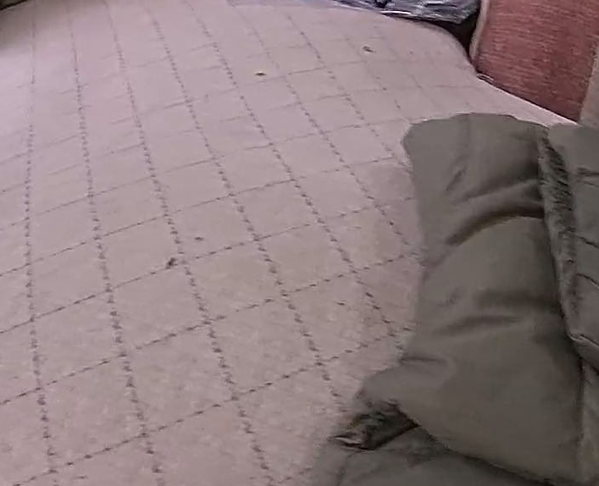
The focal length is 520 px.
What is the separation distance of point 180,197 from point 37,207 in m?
0.08

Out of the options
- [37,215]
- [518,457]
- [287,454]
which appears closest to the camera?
[518,457]

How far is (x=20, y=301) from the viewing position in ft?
0.66

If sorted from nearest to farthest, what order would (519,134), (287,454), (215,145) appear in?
(287,454)
(519,134)
(215,145)

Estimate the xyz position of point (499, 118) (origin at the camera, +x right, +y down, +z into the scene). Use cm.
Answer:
(9.5, -6.4, 23.6)

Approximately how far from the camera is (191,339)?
194 millimetres

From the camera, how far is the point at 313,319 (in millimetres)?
208

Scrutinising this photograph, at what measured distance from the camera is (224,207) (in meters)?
0.25

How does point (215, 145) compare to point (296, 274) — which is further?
point (215, 145)

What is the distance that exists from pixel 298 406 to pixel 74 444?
3.18 inches

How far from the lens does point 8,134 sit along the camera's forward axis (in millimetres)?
302

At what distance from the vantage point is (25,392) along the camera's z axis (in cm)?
16.9

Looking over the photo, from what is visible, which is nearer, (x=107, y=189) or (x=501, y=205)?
(x=501, y=205)

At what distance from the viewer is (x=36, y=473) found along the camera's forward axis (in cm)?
14.6

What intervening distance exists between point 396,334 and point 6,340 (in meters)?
0.16

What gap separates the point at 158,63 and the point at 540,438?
1.147 feet

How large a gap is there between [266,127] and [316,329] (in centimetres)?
15.3

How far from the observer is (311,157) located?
293 millimetres

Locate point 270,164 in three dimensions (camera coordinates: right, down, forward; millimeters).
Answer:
(-15, -43, 283)

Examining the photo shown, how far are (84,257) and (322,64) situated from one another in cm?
23.8

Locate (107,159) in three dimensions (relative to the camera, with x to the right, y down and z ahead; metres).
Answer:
(-0.106, -0.051, 0.279)

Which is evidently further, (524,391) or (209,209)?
(209,209)

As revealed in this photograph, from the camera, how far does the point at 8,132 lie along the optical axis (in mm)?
303
